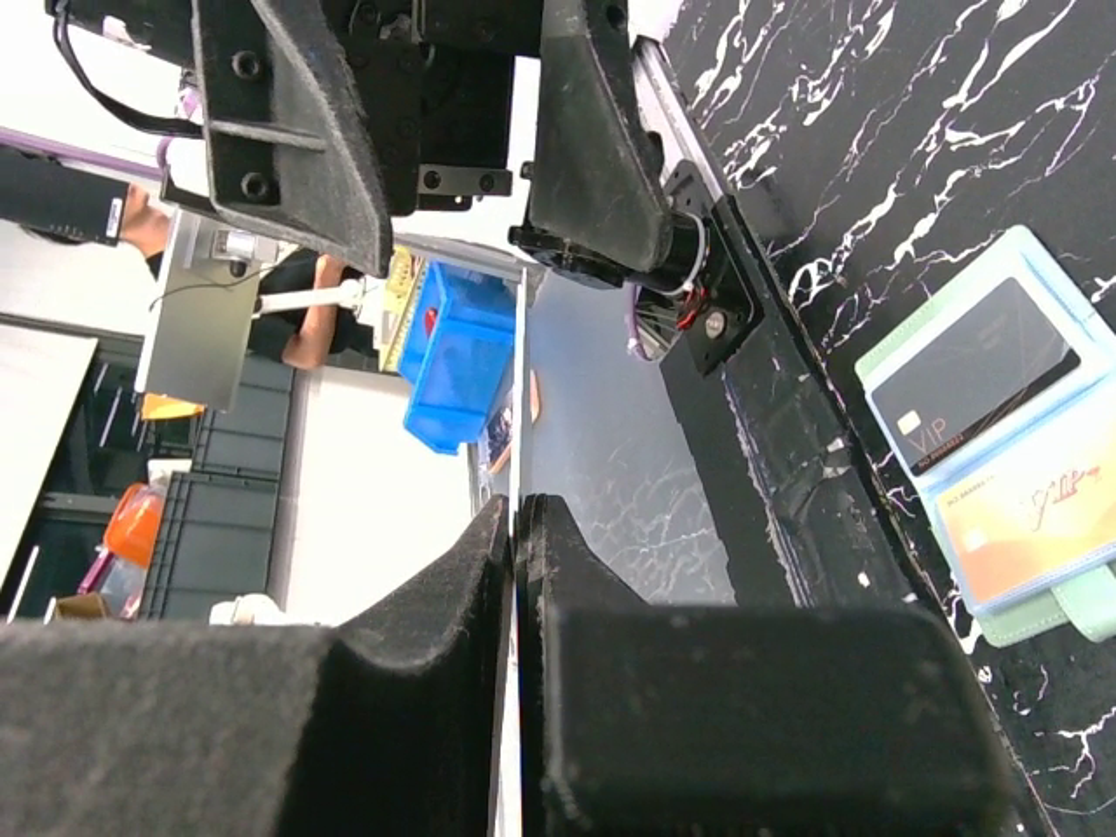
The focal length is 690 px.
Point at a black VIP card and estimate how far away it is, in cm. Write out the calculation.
Position in the image: (1001, 353)
Edge pixels: (891, 432), (1047, 319)
Span in the image = sqrt((1047 - 891)**2 + (432 - 319)**2) = 193 px
Physical span ~ 8.3 cm
Depth = focal length * physical span / span in the image = 690 * 8.3 / 193 = 29.7 cm
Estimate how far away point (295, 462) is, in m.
2.491
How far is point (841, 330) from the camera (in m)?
0.398
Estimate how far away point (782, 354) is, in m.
0.445
